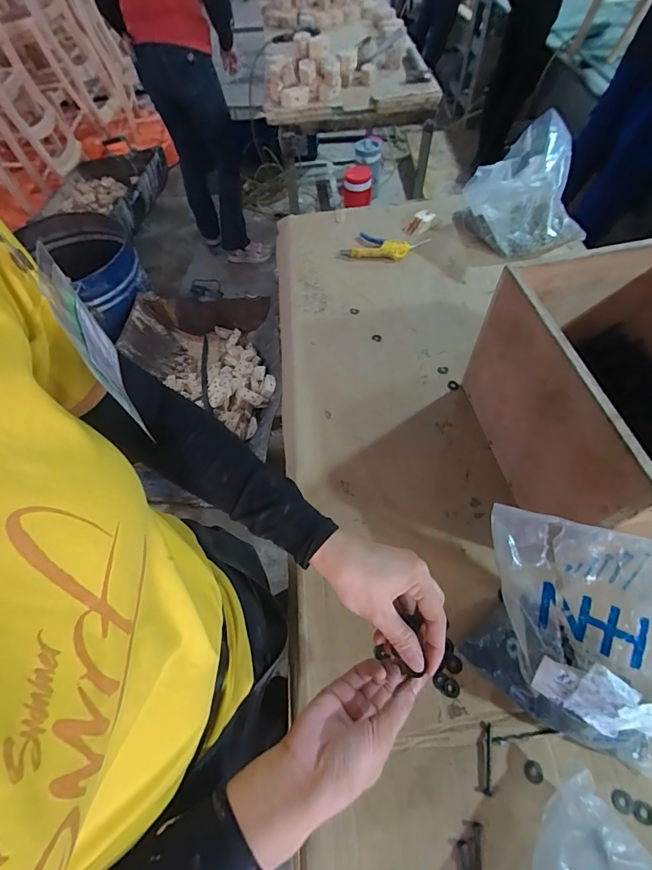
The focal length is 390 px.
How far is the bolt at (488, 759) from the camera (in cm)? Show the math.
Opposite edges: (488, 722), (487, 796)
Physical size ≈ 8.0 cm
Apparent size = sqrt((488 - 487)^2 + (796 - 722)^2) = 74 px
Depth = focal length * physical size / apparent size = 390 * 8.0 / 74 = 42.2 cm
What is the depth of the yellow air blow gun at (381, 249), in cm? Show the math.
Opposite edges: (339, 253), (429, 238)
Physical size ≈ 20.3 cm
Apparent size = sqrt((429 - 339)^2 + (253 - 238)^2) = 91 px
Depth = focal length * physical size / apparent size = 390 * 20.3 / 91 = 87.0 cm
